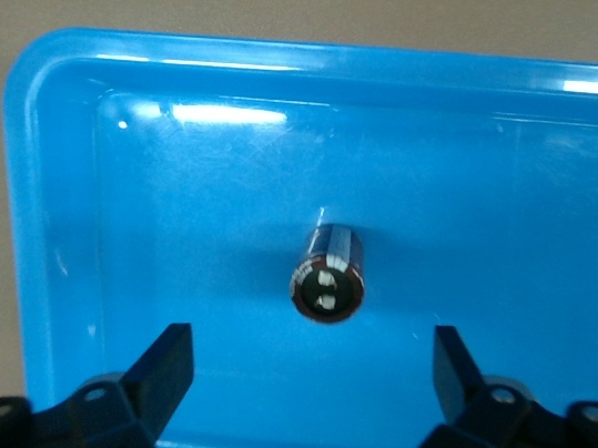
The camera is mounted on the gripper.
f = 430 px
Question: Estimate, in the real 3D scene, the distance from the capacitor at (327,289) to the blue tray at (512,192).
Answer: Approximately 10.4 cm

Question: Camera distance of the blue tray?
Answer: Approximately 20.9 cm

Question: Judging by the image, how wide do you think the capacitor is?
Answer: Approximately 2.8 cm

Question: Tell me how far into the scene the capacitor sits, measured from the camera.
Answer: Approximately 17.3 cm

